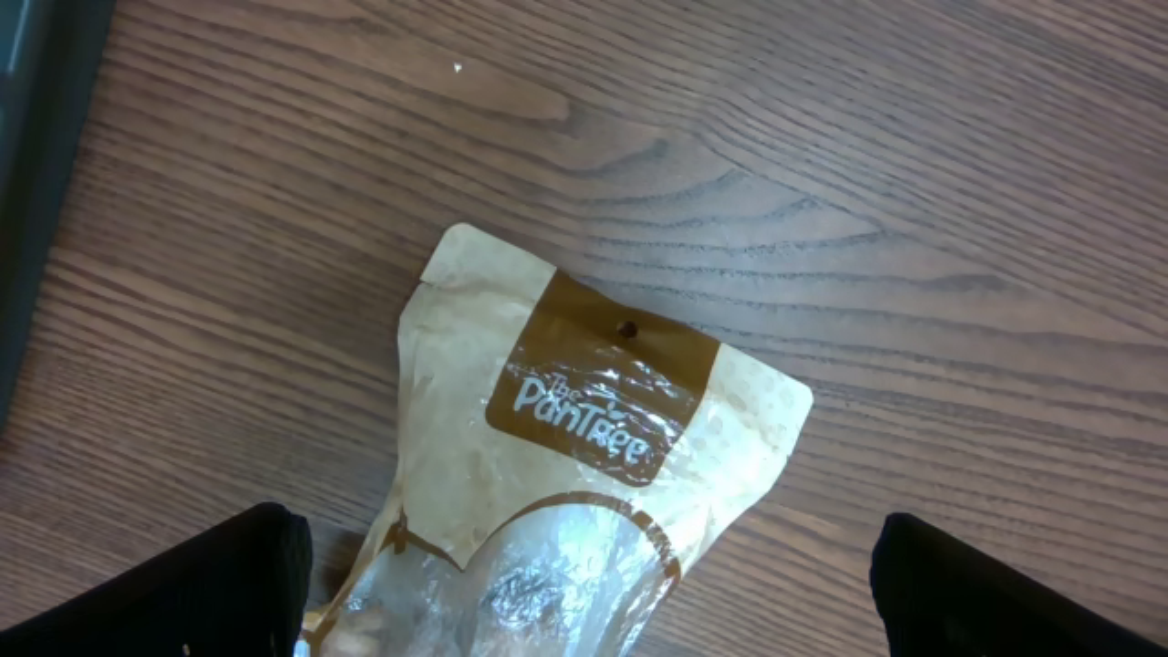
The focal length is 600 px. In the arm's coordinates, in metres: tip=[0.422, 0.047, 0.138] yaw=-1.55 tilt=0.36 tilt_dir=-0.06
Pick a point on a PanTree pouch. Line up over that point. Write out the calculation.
PanTree pouch: at (584, 420)
Where the gripper would land: (575, 391)
Offset right in the picture ≈ 0.004 m
Offset up in the picture ≈ -0.011 m
Picture right, in the arm's axes = (cos(yaw), sin(yaw)) = (cos(-1.55), sin(-1.55)) = (0.021, -1.000)
Picture up, in the arm's axes = (-sin(yaw), cos(yaw)) = (1.000, 0.021)
Move = offset right × picture right + offset up × picture up = 0.004 × (0.021, -1.000) + (-0.011) × (1.000, 0.021) = (-0.011, -0.004) m
Target = tip + move = (0.422, 0.047) + (-0.011, -0.004) = (0.411, 0.043) m
Distance to move = √((-0.011)² + (-0.004)²) = 0.012 m
Lined up before the move (within 0.02 m)? 0.012 < 0.02, so yes
